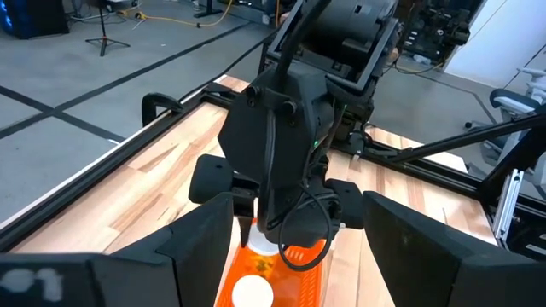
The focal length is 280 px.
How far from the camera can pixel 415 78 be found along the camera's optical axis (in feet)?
12.851

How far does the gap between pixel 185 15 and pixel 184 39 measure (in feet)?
3.654

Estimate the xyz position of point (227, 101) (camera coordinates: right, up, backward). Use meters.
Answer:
(-0.125, 0.142, -0.727)

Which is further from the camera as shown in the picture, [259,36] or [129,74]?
[259,36]

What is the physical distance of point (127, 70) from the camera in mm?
2490

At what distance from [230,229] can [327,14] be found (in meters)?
0.169

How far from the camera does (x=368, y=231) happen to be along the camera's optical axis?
0.100 metres

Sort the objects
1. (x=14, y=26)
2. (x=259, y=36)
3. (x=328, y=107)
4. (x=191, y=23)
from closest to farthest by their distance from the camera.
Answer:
(x=328, y=107)
(x=14, y=26)
(x=191, y=23)
(x=259, y=36)

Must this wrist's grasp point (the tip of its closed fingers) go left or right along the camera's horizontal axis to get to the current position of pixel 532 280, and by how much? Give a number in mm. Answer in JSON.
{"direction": "right", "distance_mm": 30}

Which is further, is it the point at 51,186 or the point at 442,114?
the point at 442,114

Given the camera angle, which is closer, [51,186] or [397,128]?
[51,186]

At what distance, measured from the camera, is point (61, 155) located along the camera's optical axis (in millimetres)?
1550

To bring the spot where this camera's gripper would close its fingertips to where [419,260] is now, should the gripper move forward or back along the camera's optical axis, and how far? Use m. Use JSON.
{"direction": "back", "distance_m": 0.039}

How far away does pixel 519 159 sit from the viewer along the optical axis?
56.8 centimetres

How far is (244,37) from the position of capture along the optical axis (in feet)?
13.096

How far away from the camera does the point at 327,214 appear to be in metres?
0.216

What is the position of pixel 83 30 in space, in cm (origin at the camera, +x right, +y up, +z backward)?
(-209.4, 137.3, -298.3)

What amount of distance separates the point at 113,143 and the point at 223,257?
1.910 metres

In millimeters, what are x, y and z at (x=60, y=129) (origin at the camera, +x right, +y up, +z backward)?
(-1348, 168, -1714)

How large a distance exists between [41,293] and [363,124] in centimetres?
69.5

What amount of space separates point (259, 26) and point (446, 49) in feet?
11.872

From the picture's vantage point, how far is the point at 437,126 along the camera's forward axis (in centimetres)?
278.3

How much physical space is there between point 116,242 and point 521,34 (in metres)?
4.845

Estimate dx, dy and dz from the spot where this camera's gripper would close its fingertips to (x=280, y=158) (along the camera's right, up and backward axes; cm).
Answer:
(-0.7, 1.8, -5.7)

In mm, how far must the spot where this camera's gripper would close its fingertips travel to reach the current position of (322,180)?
148

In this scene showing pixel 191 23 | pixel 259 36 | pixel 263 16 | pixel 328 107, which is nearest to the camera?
pixel 328 107

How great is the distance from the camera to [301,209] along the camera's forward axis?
21.3cm
